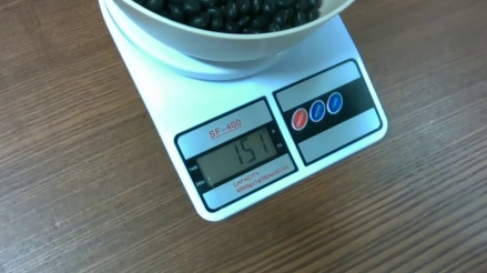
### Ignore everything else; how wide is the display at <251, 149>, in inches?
0.8

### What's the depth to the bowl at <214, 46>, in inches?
6.6

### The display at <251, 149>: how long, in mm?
51

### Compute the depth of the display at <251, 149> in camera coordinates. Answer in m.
0.242

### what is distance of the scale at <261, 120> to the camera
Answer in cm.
24.3

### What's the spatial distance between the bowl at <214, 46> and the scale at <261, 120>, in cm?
8.1

